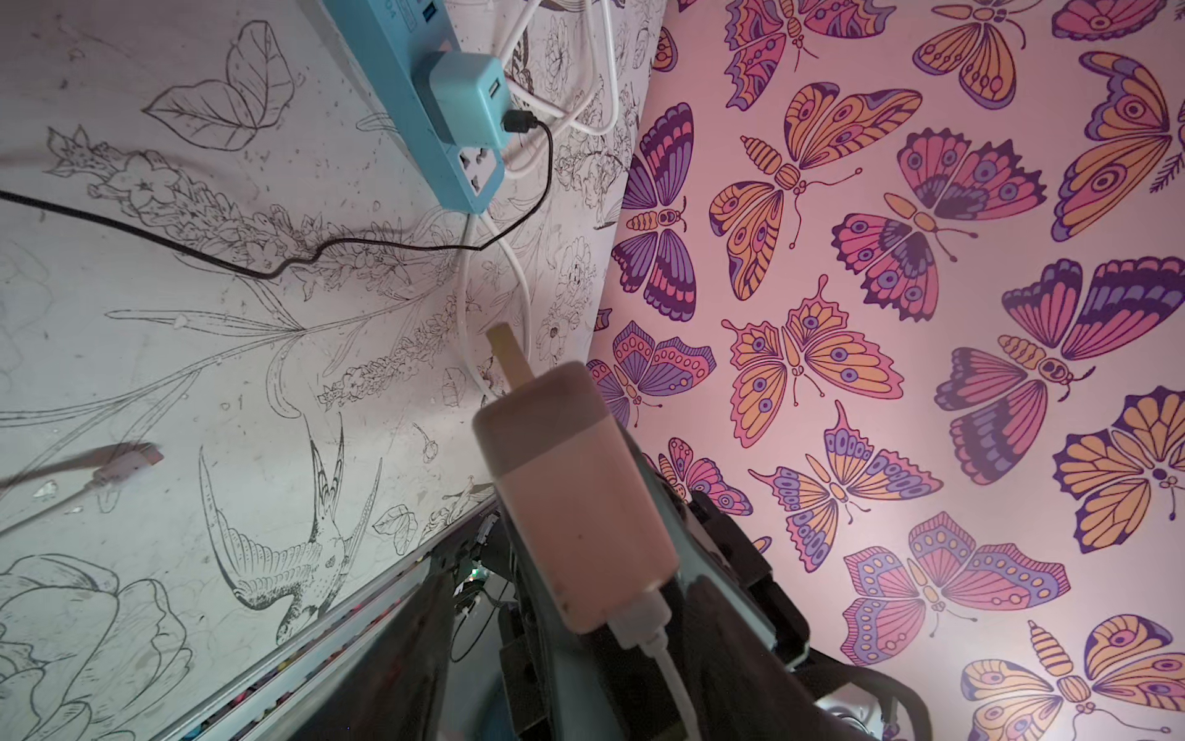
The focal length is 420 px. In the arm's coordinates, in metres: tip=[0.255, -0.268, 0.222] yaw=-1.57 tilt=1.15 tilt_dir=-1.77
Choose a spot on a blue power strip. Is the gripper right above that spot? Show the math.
Blue power strip: pixel (392, 32)
Spot straight below the gripper: (94, 359)
Error right in the picture ≈ 0.161 m
Error up in the picture ≈ 0.097 m
Picture right, in the arm's axes = (cos(yaw), sin(yaw)) = (cos(-1.57), sin(-1.57)) = (0.001, -1.000)
Picture up, in the arm's axes = (-sin(yaw), cos(yaw)) = (1.000, 0.001)
Move = error right × picture right + error up × picture up = 0.161 × (0.001, -1.000) + 0.097 × (1.000, 0.001) = (0.097, -0.161) m
Target = tip + move = (0.255, -0.268) + (0.097, -0.161) = (0.352, -0.429) m
Distance to move = √(0.097² + (-0.161)²) = 0.188 m
Lined up (within 0.02 m)? 0.188 ≥ 0.02, so no
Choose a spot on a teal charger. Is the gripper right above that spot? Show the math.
Teal charger: pixel (466, 78)
Spot straight below the gripper: (94, 359)
Error right in the picture ≈ 0.169 m
Error up in the picture ≈ 0.078 m
Picture right, in the arm's axes = (cos(yaw), sin(yaw)) = (cos(-1.57), sin(-1.57)) = (0.001, -1.000)
Picture up, in the arm's axes = (-sin(yaw), cos(yaw)) = (1.000, 0.001)
Move = error right × picture right + error up × picture up = 0.169 × (0.001, -1.000) + 0.078 × (1.000, 0.001) = (0.078, -0.169) m
Target = tip + move = (0.255, -0.268) + (0.078, -0.169) = (0.333, -0.437) m
Distance to move = √(0.078² + (-0.169)²) = 0.186 m
Lined up (within 0.02 m)? 0.186 ≥ 0.02, so no
